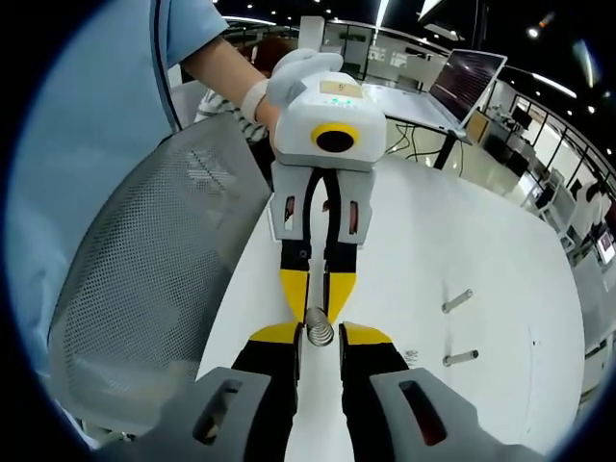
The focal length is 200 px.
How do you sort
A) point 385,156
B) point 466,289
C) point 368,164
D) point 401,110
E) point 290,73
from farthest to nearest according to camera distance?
1. point 385,156
2. point 401,110
3. point 466,289
4. point 368,164
5. point 290,73

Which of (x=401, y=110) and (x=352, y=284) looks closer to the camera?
(x=352, y=284)

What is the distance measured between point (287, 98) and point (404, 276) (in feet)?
0.880

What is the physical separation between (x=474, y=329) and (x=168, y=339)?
0.432 meters

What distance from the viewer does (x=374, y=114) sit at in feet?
0.316

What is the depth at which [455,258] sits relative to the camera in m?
0.303

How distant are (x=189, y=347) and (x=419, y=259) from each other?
0.365 meters

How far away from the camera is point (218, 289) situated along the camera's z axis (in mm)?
265

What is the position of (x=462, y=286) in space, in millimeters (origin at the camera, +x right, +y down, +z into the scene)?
(244, 83, 269)

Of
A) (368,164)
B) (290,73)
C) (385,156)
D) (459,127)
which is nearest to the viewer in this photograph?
(290,73)

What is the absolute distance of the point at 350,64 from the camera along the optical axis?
3976 millimetres

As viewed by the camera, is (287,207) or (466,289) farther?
(466,289)

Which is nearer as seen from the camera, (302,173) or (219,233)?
(302,173)

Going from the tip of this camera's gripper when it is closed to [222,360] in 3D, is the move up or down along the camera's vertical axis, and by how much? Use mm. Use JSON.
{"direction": "down", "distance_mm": 82}

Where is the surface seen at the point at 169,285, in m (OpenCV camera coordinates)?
(-0.177, 0.059, 0.197)

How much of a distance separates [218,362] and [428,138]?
3227 mm

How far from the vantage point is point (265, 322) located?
0.733 ft

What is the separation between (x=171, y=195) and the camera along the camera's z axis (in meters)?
0.202

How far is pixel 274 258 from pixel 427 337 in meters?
0.240

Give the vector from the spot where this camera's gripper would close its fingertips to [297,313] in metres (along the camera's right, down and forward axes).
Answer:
(-0.018, -0.003, 0.023)

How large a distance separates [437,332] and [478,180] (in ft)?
9.811

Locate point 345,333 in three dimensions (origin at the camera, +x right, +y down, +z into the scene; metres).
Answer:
(0.015, 0.050, 0.096)

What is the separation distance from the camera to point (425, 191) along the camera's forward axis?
41.6 cm

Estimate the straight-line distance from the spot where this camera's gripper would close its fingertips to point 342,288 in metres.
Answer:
0.037

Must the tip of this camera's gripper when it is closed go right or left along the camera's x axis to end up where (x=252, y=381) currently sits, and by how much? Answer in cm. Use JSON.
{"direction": "left", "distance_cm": 2.5}

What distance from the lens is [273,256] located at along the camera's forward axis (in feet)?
0.926

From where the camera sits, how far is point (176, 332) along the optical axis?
0.635 ft
